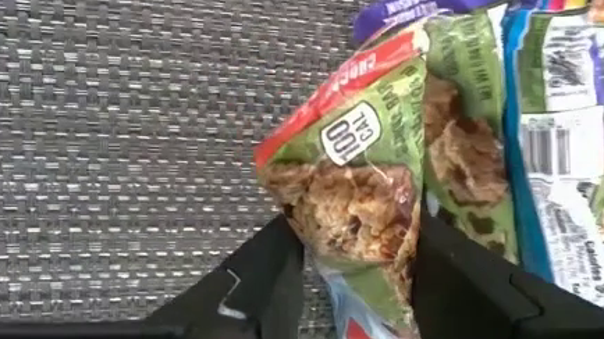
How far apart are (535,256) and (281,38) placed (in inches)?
3.57

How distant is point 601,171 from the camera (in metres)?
0.114

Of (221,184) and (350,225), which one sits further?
(221,184)

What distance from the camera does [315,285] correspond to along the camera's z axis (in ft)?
0.491

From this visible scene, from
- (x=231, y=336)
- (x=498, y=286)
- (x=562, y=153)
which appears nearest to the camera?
(x=231, y=336)

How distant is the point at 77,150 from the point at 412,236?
0.090 metres

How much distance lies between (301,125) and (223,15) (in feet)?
0.168

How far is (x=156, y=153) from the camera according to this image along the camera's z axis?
0.126 m

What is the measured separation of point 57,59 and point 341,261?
88mm

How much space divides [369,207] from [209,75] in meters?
0.065

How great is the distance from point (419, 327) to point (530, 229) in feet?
0.159

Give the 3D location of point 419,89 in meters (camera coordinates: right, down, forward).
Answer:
(0.023, -0.016, 0.088)

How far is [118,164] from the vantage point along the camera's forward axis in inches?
4.91

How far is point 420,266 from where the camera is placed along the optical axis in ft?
0.293

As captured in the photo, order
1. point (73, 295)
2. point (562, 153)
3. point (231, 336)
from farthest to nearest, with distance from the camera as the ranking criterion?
point (73, 295), point (562, 153), point (231, 336)

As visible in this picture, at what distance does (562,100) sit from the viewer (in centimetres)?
10.9

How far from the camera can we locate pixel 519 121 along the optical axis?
112mm

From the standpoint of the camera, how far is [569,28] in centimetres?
10.5

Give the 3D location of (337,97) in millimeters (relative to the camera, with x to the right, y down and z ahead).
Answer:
(7, -14, 86)

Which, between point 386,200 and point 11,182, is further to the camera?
point 11,182

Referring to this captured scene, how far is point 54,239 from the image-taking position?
126mm

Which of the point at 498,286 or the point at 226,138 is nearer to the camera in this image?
the point at 498,286

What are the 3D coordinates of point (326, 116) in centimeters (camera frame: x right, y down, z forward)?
(0.5, -1.0, 8.4)
